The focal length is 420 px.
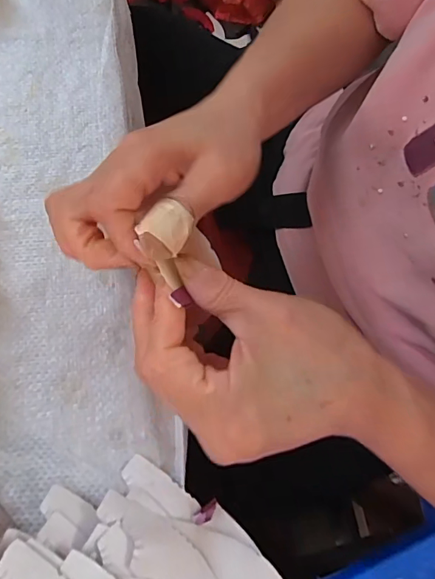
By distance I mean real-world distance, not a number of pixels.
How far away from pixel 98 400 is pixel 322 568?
13.53 inches

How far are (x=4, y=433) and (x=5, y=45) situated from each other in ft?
0.882

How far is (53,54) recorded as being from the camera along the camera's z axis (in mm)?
283

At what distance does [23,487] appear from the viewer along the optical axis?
26.0cm

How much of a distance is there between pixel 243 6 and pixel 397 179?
107.6cm

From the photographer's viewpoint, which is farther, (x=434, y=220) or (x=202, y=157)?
(x=434, y=220)

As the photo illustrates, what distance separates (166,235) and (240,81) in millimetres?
104

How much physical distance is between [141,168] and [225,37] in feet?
3.768

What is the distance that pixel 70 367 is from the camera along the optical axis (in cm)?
26.9

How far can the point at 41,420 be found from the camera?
26.4 cm

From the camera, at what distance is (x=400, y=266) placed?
288 mm

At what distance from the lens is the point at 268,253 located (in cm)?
40.4

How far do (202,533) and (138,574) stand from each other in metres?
0.042

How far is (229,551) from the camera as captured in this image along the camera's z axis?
0.921 feet

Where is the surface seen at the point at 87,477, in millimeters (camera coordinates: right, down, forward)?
(-75, 99, 265)

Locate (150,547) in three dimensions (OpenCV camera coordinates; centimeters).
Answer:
(-3.7, 12.5, 25.6)

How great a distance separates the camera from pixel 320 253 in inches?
14.77

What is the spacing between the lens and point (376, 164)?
0.275m

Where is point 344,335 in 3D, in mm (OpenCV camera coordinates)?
(52, 15, 198)
